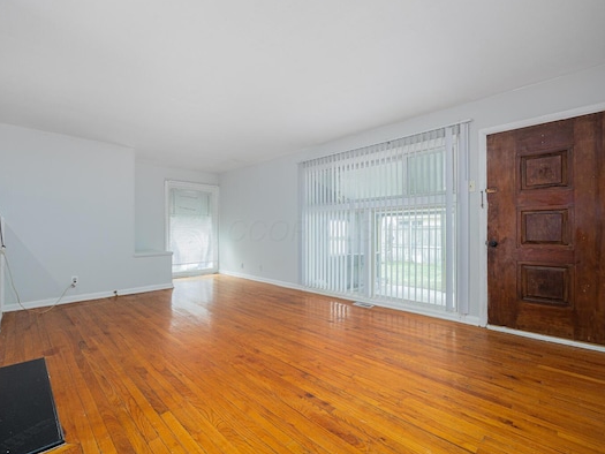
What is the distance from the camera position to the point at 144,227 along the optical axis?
631 centimetres

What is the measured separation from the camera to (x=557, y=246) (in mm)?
2896

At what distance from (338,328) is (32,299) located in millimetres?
4293

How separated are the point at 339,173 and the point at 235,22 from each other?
294cm

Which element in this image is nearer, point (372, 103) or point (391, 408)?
point (391, 408)

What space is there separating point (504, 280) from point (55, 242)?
5.95m

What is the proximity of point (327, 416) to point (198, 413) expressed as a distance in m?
0.77

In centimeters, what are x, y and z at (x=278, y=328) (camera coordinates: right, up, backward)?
(-27, -114, -330)

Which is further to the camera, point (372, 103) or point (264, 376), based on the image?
point (372, 103)

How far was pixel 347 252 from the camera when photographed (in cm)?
465

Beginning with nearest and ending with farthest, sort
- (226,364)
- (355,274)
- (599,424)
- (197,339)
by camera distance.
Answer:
(599,424), (226,364), (197,339), (355,274)

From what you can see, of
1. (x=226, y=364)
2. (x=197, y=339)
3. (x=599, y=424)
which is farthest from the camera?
(x=197, y=339)

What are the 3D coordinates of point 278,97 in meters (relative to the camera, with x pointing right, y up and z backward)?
(-0.27, 1.43, -3.30)

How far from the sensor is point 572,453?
1434 mm

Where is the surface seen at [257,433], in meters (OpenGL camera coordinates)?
(-0.24, -1.11, -1.58)

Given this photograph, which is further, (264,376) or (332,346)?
(332,346)

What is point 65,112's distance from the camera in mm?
3654

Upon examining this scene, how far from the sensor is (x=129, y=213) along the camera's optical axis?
5.10m

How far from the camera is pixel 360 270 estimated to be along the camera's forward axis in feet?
14.8

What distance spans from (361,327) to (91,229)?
4391 mm

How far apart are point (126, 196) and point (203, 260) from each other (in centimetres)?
268

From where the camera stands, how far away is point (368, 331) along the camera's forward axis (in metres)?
3.19

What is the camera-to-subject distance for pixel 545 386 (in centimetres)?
206
